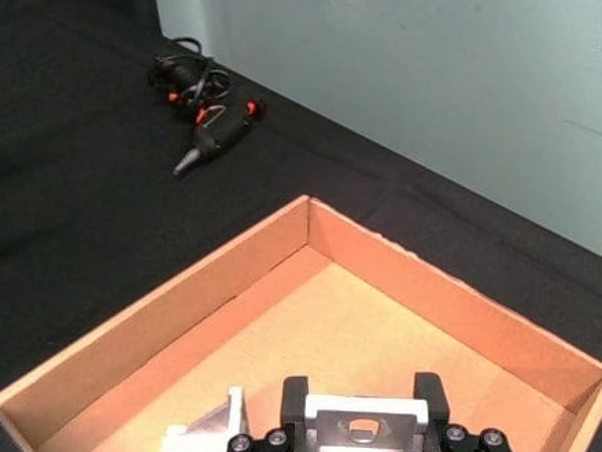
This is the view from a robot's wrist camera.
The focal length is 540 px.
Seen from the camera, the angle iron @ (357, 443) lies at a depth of 6.0in.
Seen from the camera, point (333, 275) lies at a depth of 13.7in.
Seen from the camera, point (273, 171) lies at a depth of 17.0in.
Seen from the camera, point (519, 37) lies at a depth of 24.0in.
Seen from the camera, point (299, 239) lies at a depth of 14.1in.
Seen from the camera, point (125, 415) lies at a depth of 10.7in.
